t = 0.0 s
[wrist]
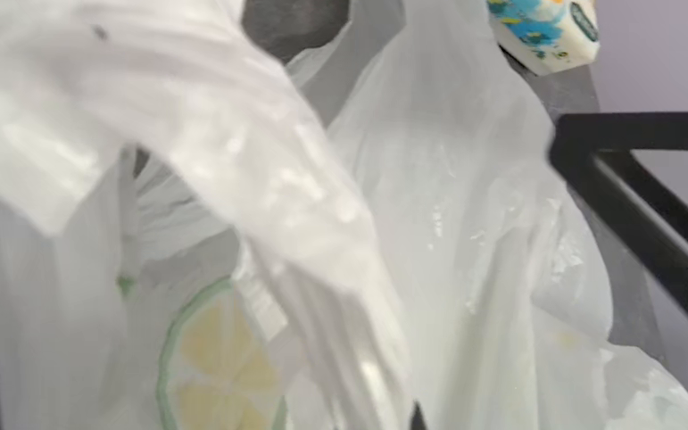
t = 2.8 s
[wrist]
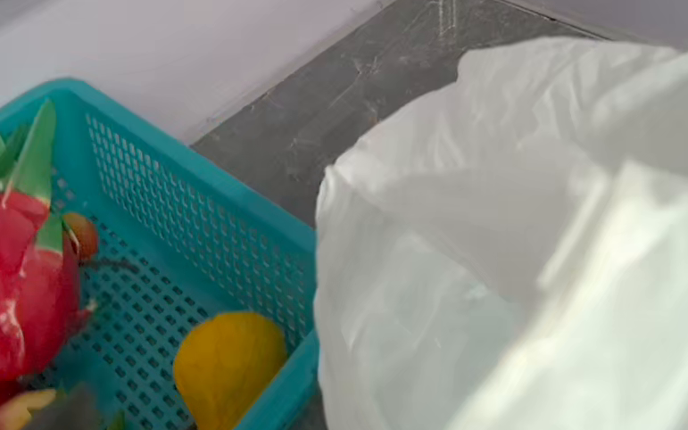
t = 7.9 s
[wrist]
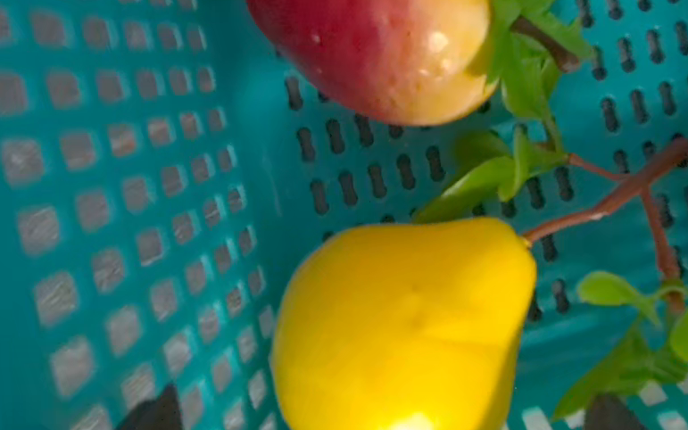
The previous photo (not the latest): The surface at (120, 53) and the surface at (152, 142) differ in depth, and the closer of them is the surface at (152, 142).
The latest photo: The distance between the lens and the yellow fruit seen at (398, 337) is 13 cm.
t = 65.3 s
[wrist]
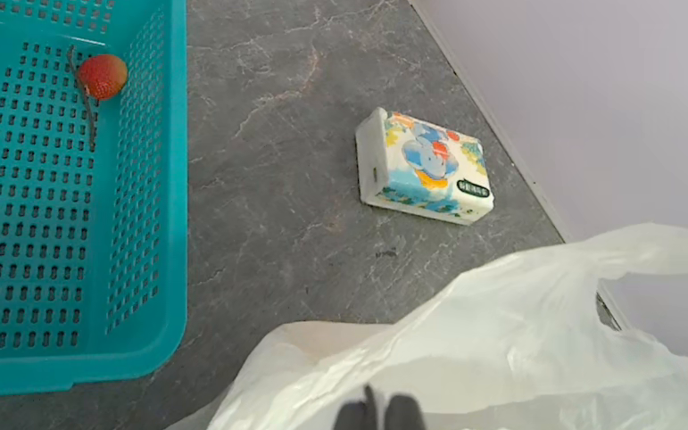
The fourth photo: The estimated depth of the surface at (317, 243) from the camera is 60 cm.
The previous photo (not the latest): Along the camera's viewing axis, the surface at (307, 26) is 14 cm out.
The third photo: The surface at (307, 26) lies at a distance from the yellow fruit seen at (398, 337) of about 7 cm.
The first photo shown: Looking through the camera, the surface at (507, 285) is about 31 cm away.
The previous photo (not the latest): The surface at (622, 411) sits 9 cm from the camera.
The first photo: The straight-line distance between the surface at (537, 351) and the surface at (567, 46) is 20 cm.
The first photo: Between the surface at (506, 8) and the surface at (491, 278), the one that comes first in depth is the surface at (491, 278).
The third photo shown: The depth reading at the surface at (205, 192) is 15 cm.
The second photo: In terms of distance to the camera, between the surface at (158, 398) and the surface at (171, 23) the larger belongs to the surface at (171, 23).
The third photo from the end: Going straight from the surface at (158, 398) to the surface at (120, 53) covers 28 cm.
